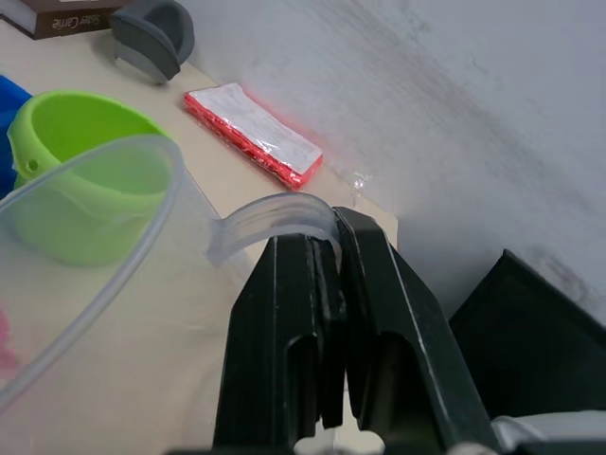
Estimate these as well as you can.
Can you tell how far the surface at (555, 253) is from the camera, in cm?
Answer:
About 72 cm from the camera.
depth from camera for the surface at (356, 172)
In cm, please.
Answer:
Around 72 cm.
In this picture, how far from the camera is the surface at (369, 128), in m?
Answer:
It's roughly 0.68 m from the lens.
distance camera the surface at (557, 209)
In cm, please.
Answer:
Depth: 68 cm.
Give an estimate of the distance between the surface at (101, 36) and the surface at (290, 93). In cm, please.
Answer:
Somewhere around 31 cm.
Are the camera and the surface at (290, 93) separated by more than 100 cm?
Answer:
no
